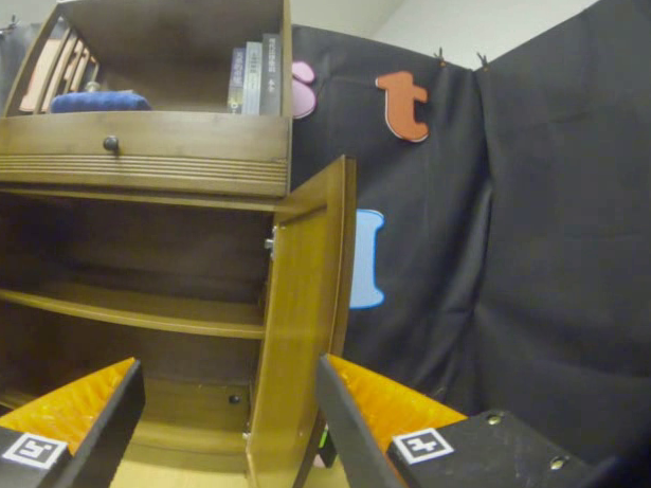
Quick one: depth of the shoe cabinet at pixel (x=141, y=154)?
around 43.1 centimetres
Tell me how far into the scene the surface at (x=113, y=26) sits, measured from the camera.
around 57.7 centimetres
Which is farther away in this picture, the surface at (x=46, y=186) or the surface at (x=444, y=362)?
the surface at (x=444, y=362)
What is the distance between the camera and the surface at (x=25, y=73)?
around 38.2 centimetres
Looking at this photo, is the surface at (x=514, y=211) or the surface at (x=111, y=459) farther from where the picture was taken?
the surface at (x=514, y=211)
